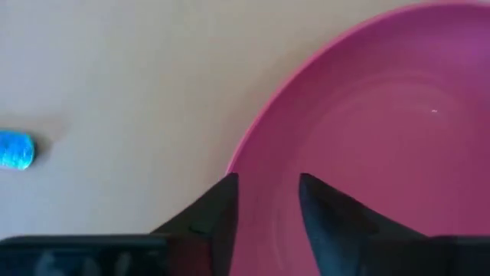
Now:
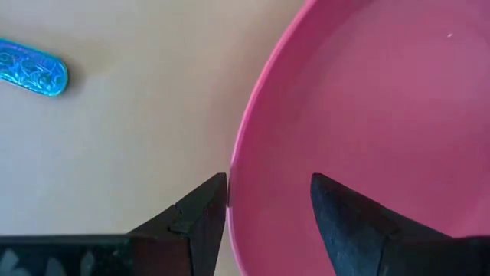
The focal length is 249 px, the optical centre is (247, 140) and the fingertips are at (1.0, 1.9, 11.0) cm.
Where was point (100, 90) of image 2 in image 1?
[65, 155]
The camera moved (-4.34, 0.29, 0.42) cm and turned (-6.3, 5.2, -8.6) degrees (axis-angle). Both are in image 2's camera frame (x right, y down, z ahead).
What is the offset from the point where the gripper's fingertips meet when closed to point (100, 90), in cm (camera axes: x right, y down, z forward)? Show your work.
In image 1: (65, 155)
Lens distortion: small
With the camera's turn undone = (65, 155) rotated by (6.3, -5.2, 8.6) degrees = (29, 96)
Disparity in x = 29 - 100 = -71 px
Pixels from centre = 29 - 247 = -218 px
Depth = (focal length * move right - pixels from centre * move ahead) / disparity = (249 * (-4.34) - (-218) * 0.42) / (-71) = (-1080.66 - (-91.56)) / (-71) = -989.1 / (-71) = 13.9 cm
Right of the camera = (x - centre x) * depth / focal length = (100 - 247) * 13.9 / 249 = -8.2 cm
Down from the camera = (y - centre y) * depth / focal length = (90 - 140) * 13.9 / 249 = -2.8 cm
Offset = (right, down, depth) - fingertips = (-8.2, -2.8, 13.9) - (1.0, 1.9, 11.0) = (-9.2, -4.7, 2.9) cm
Between the fingers? no
